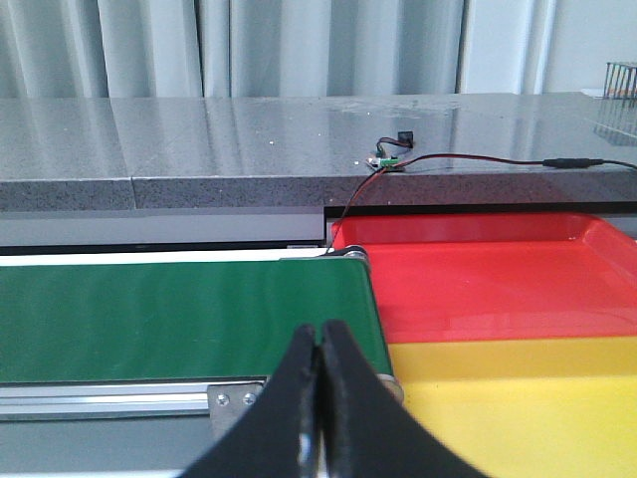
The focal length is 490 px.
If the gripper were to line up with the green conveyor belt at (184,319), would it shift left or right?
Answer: left
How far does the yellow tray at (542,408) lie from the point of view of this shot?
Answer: 358 millimeters
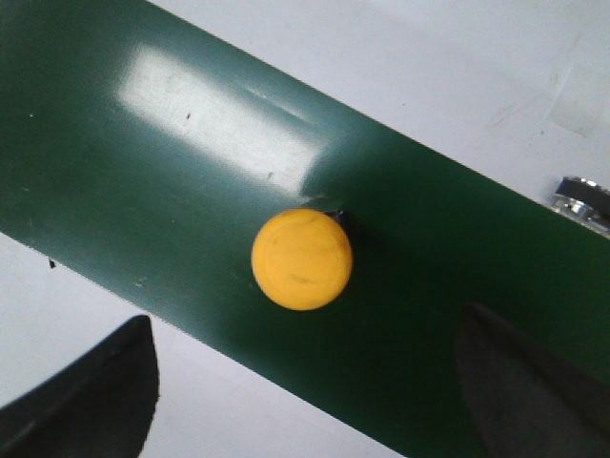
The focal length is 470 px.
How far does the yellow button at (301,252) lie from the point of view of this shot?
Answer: 152 millimeters
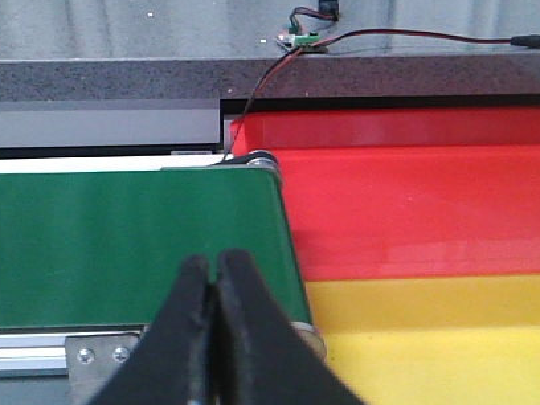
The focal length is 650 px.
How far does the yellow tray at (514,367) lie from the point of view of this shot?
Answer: 358 millimeters
